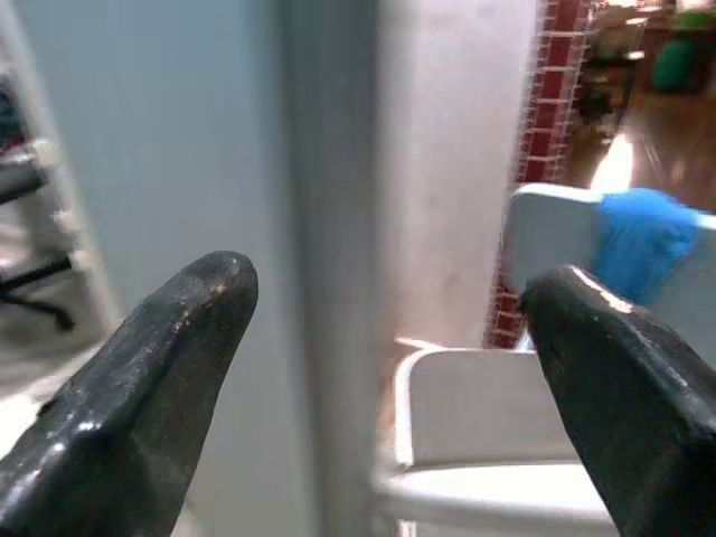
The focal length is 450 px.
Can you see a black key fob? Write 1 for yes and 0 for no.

0

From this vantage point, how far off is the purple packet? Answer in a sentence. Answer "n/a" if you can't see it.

n/a

